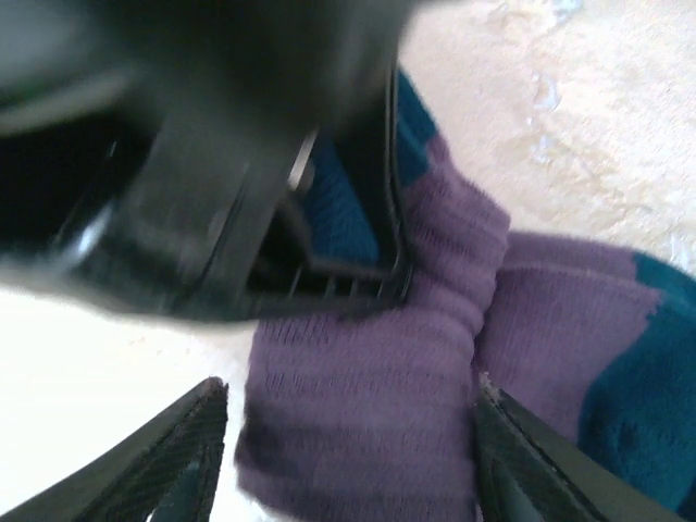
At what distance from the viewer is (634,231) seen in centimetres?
13.5

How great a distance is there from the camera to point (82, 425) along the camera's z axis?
13.0 centimetres

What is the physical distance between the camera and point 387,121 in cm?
7.8

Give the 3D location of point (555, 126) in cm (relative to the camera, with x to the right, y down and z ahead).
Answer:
(7.3, -4.6, 14.7)

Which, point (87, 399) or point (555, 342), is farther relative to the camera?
point (87, 399)

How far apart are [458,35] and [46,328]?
178mm

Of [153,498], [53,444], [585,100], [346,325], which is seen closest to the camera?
[153,498]

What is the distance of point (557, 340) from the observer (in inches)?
4.09

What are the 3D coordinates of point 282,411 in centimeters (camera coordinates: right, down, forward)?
(-1.3, 3.2, 8.8)

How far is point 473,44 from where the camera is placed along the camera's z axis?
0.522 ft

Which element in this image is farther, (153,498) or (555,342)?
(555,342)

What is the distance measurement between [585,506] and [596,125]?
135 mm

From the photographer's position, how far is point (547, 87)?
152 mm

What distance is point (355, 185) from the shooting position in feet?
0.29

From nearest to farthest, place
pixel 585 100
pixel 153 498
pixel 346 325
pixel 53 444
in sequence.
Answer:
pixel 153 498 → pixel 346 325 → pixel 53 444 → pixel 585 100

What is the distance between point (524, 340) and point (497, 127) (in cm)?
7.9

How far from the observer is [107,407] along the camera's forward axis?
0.13 m

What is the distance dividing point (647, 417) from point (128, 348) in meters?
0.14

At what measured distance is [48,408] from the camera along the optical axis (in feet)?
0.43

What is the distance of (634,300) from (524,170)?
58 millimetres

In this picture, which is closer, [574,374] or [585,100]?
[574,374]

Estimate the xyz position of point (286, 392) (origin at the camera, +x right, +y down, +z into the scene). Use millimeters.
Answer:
(-12, 28, 88)
